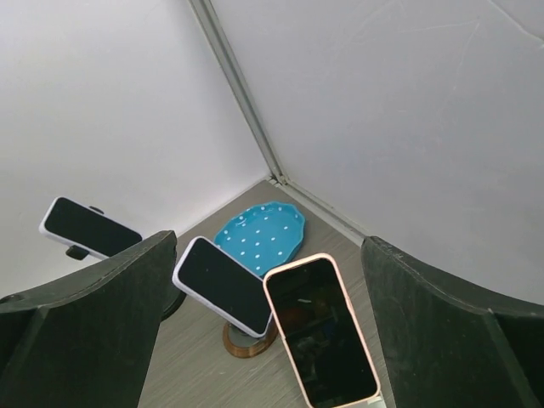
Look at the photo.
The 3D distance between the point at (497, 214) and the point at (140, 250) comes to 12.6 inches.
The point at (497, 214) sits 12.2 inches from the camera.
The camera sees the point at (241, 241) at a depth of 25.8 inches.
The point at (224, 235) lies at roughly 26.9 inches from the camera.
The depth of the point at (439, 169) is 13.5 inches.
Weighing the point at (234, 355) against the point at (226, 217) for camera distance, the nearer is the point at (234, 355).
